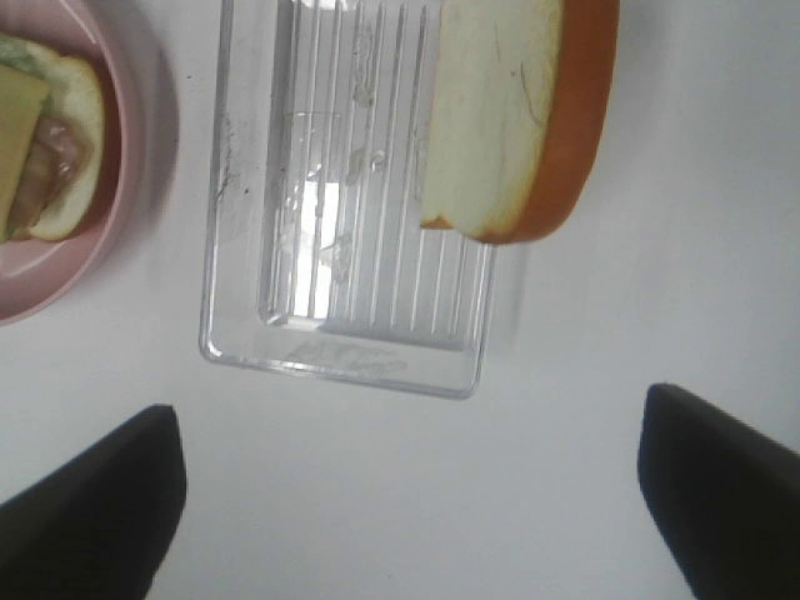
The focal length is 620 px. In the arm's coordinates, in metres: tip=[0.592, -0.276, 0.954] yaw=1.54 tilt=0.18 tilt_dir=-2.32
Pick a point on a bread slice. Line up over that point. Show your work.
Bread slice: pixel (526, 65)
Spot straight below the gripper: (447, 241)
Gap right in the image ≈ 0.028 m
Gap up in the image ≈ 0.078 m
Image right, in the arm's axes = (cos(yaw), sin(yaw)) = (cos(1.54), sin(1.54)) = (0.031, 1.000)
Image up, in the arm's axes = (-sin(yaw), cos(yaw)) = (-1.000, 0.031)
Move = gap right * image right + gap up * image up = 0.028 * (0.031, 1.000) + 0.078 * (-1.000, 0.031) = (-0.077, 0.030) m
Target = tip + move = (0.592, -0.276) + (-0.077, 0.030) = (0.515, -0.246) m
Length of the move = sqrt((-0.077)^2 + 0.030^2) = 0.083 m
Lined up before the move (within 0.02 m)? 0.083 >= 0.02, so no
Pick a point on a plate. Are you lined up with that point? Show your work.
Plate: pixel (40, 271)
Spot straight below the gripper: (447, 241)
Gap right in the image ≈ -0.223 m
Gap up in the image ≈ -0.024 m
Image right, in the arm's axes = (cos(yaw), sin(yaw)) = (cos(1.54), sin(1.54)) = (0.031, 1.000)
Image up, in the arm's axes = (-sin(yaw), cos(yaw)) = (-1.000, 0.031)
Move = gap right * image right + gap up * image up = -0.223 * (0.031, 1.000) + (-0.024) * (-1.000, 0.031) = (0.017, -0.224) m
Target = tip + move = (0.592, -0.276) + (0.017, -0.224) = (0.609, -0.500) m
Length of the move = sqrt(0.017^2 + (-0.224)^2) = 0.225 m
Lined up (within 0.02 m)? 0.225 >= 0.02, so no
